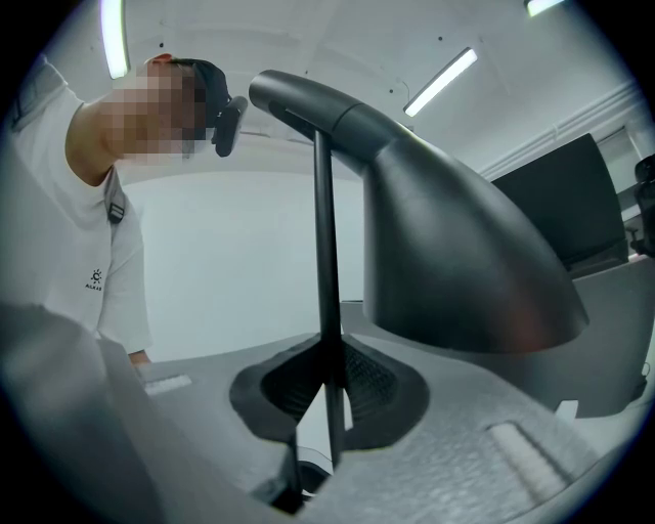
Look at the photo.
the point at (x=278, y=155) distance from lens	188.5 cm.
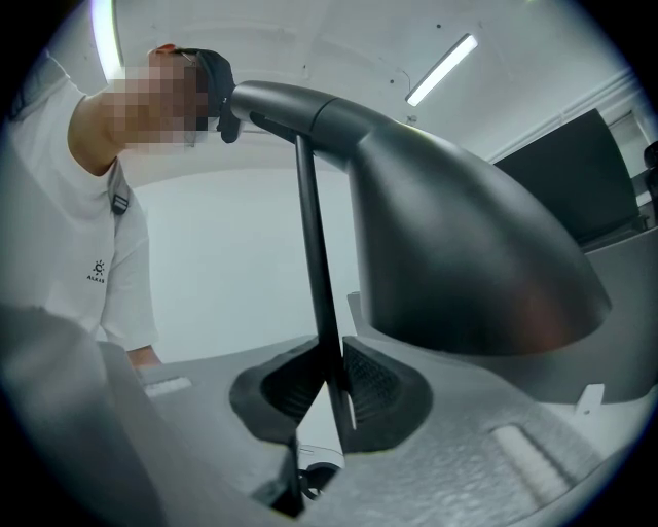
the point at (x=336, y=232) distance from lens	169.3 cm.
